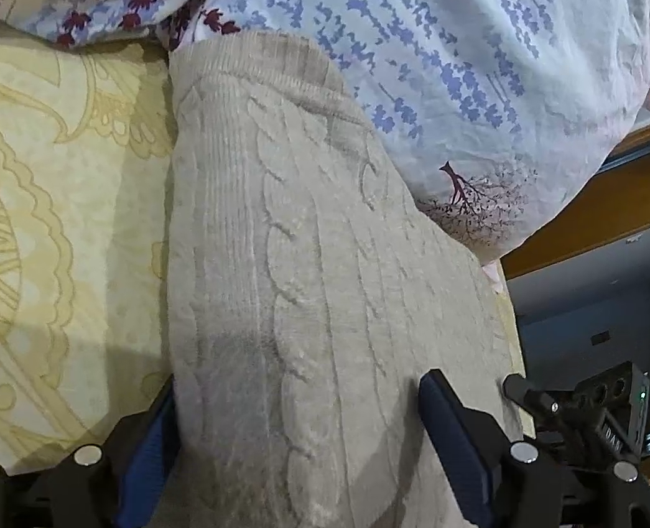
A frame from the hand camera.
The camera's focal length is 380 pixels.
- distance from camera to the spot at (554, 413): 21.1 cm.
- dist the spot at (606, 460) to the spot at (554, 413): 6.5 cm.
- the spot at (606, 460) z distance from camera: 19.3 cm.
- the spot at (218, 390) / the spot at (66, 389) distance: 4.5 cm.
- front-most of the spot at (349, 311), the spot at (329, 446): The spot at (329, 446).
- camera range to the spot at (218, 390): 9.0 cm.
